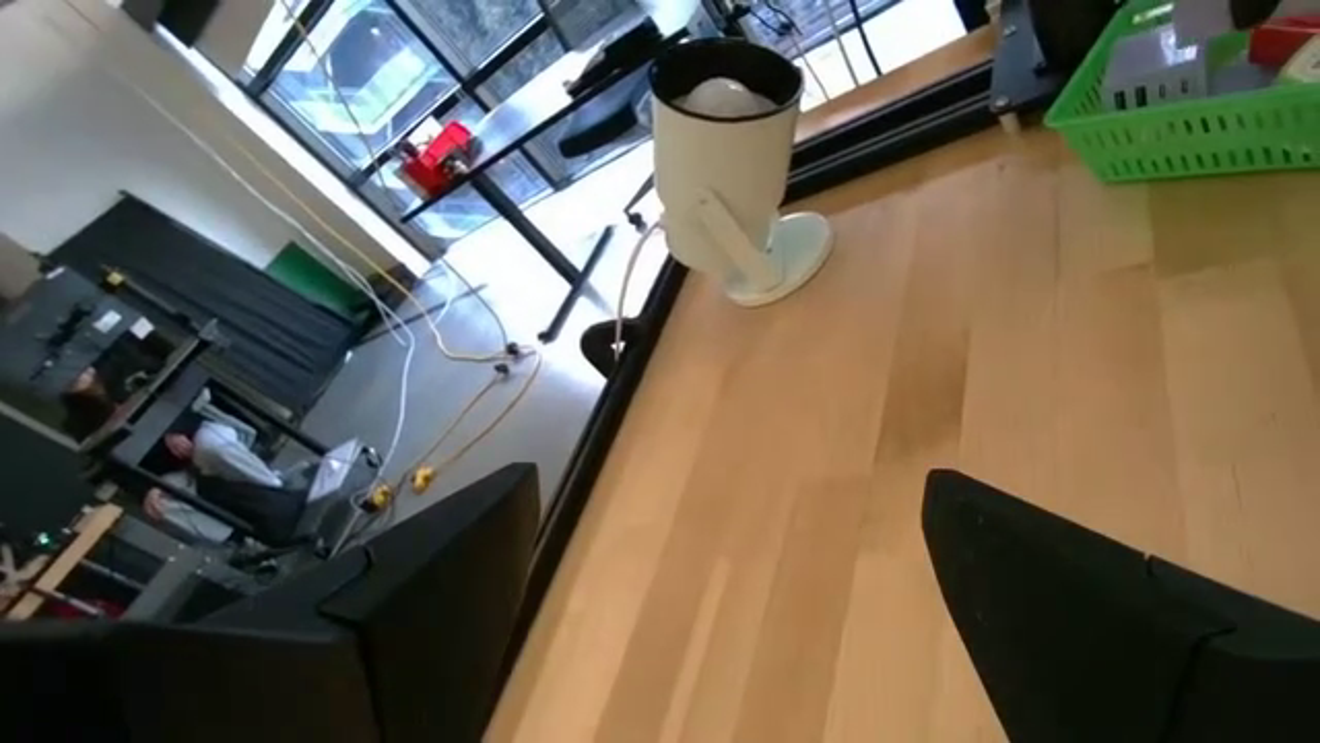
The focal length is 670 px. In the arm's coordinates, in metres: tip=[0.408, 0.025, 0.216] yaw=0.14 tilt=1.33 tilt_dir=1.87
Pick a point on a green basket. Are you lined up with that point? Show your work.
Green basket: pixel (1240, 133)
Going straight down, the gripper lands: below the image
Gap right in the image ≈ 0.217 m
Gap up in the image ≈ 0.260 m
Image right, in the arm's axes = (cos(yaw), sin(yaw)) = (cos(0.14), sin(0.14)) = (0.990, 0.140)
Image up, in the arm's axes = (-sin(yaw), cos(yaw)) = (-0.140, 0.990)
Move = gap right * image right + gap up * image up = 0.217 * (0.990, 0.140) + 0.260 * (-0.140, 0.990) = (0.178, 0.288) m
Goal = tip + move = (0.408, 0.025) + (0.178, 0.288) = (0.586, 0.313) m
Length of the move = sqrt(0.178^2 + 0.288^2) = 0.339 m
Lined up (within 0.02 m)? 0.339 >= 0.02, so no
